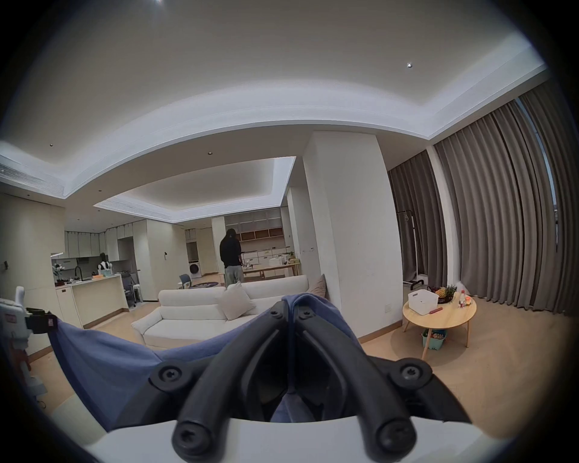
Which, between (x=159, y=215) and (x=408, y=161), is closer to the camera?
(x=408, y=161)

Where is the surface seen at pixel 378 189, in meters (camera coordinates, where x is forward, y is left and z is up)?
(1.639, -0.954, 0.451)

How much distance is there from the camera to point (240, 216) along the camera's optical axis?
5323mm

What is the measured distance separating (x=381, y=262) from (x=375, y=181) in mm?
872

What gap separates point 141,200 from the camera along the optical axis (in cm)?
313.4

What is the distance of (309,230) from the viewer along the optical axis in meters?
3.63

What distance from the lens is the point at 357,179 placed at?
1619 millimetres

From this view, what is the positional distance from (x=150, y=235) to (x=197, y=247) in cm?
181.0

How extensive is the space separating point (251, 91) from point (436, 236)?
10.877ft

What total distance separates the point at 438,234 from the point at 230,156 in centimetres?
334.5

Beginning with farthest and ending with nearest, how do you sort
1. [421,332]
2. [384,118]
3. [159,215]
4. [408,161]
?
[159,215] → [408,161] → [384,118] → [421,332]

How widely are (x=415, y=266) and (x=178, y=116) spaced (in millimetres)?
4312

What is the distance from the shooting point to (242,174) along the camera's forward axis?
3221mm

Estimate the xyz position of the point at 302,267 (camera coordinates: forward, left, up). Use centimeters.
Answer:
(357.9, -29.1, -75.3)

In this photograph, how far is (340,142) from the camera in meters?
1.62

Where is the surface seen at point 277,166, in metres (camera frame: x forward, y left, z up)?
(3.074, 0.213, 1.225)

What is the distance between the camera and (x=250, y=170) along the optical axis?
3.13 metres

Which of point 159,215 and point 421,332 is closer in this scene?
point 421,332

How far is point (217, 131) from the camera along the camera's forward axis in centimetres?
135.6

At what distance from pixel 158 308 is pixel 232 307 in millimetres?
1361

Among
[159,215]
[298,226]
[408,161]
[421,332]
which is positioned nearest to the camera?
[421,332]

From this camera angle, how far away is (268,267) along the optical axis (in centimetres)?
361.3
